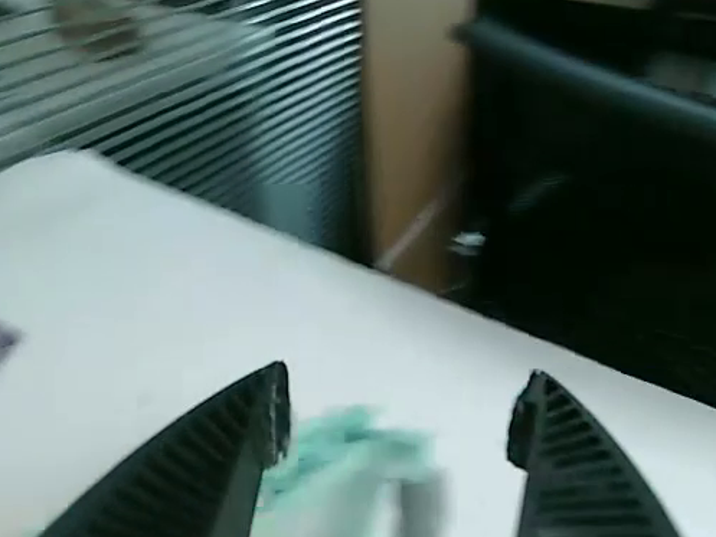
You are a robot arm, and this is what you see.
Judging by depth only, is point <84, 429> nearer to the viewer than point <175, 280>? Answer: yes
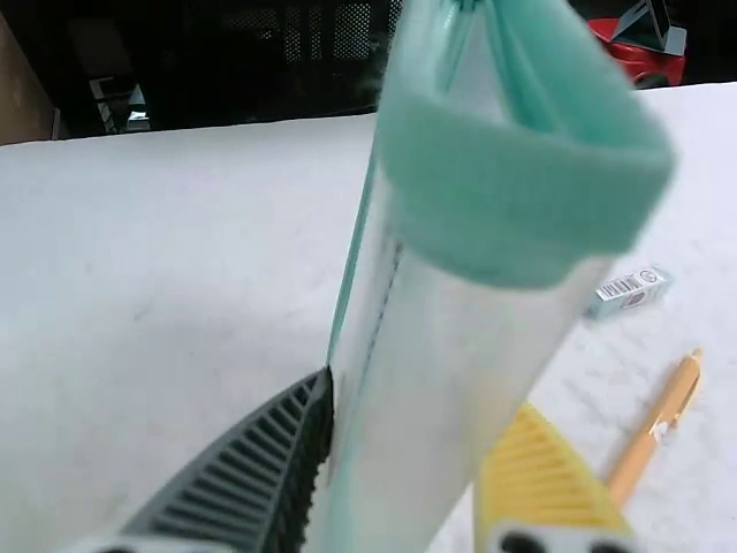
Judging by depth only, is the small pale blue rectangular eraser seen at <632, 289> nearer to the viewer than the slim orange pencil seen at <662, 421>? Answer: no
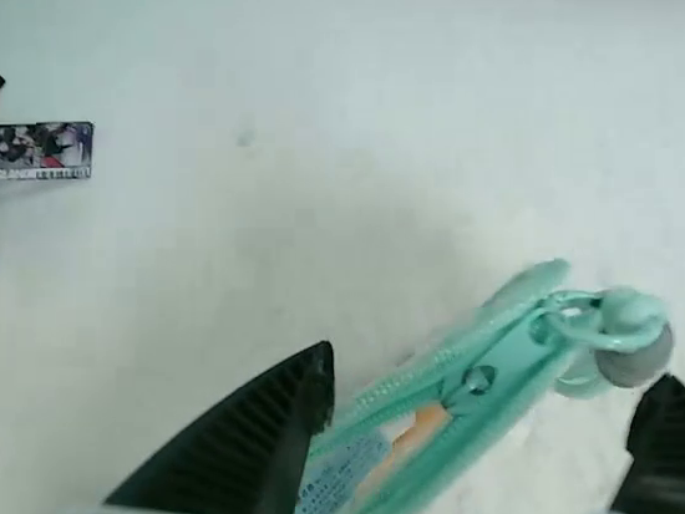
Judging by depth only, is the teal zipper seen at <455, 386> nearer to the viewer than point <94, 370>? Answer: yes
